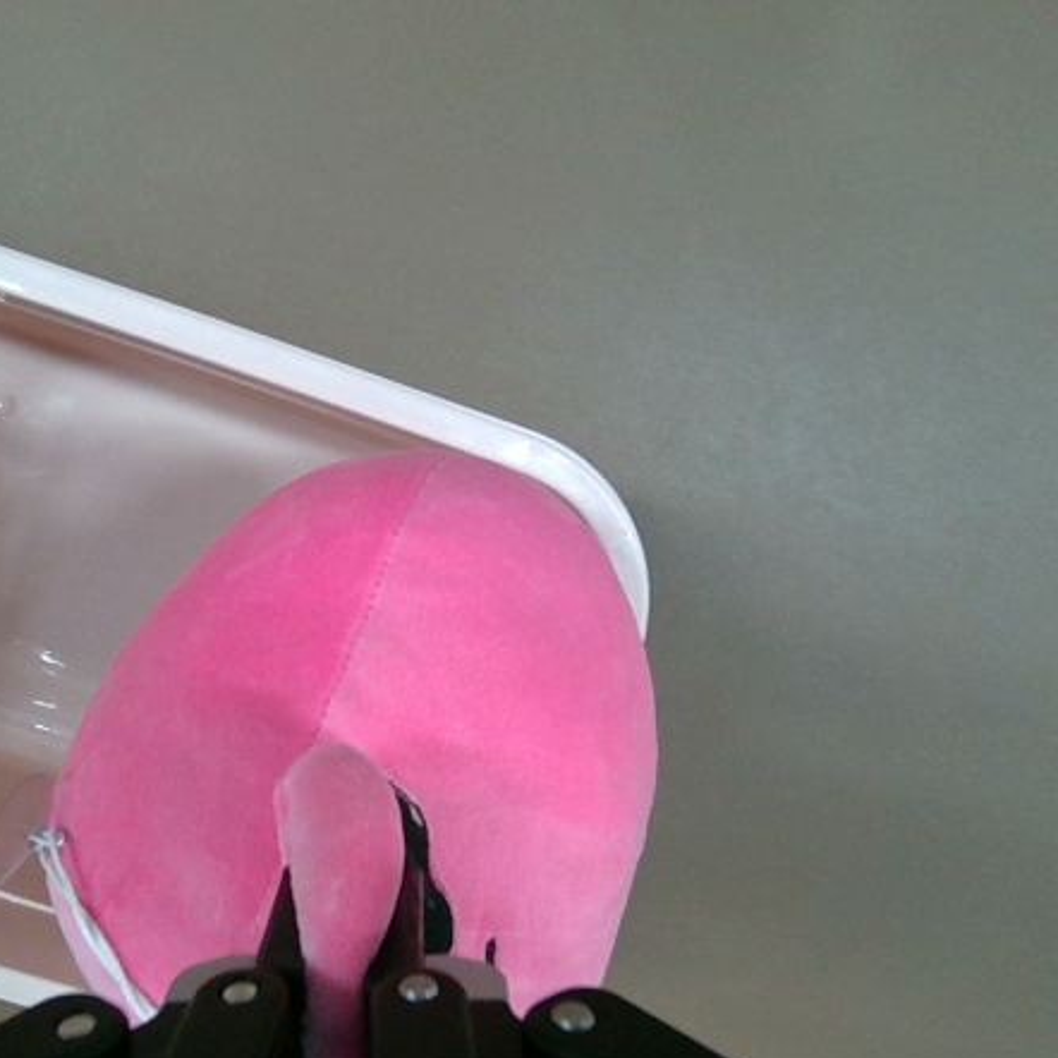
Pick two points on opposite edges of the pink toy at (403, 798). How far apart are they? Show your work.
Actual size ≈ 12.9 cm
Edge pixels: (148, 615), (611, 947)
Apparent size = √((611 - 148)² + (947 - 615)²) = 570 px
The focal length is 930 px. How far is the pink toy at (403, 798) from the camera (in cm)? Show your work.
Depth = focal length · actual size / apparent size = 930 · 12.9 / 570 = 21.0 cm
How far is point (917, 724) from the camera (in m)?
0.462
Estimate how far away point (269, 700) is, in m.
0.186
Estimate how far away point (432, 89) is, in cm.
40.5
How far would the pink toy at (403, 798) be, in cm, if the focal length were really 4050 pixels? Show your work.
Depth = focal length · actual size / apparent size = 4050 · 12.9 / 570 = 91.7 cm
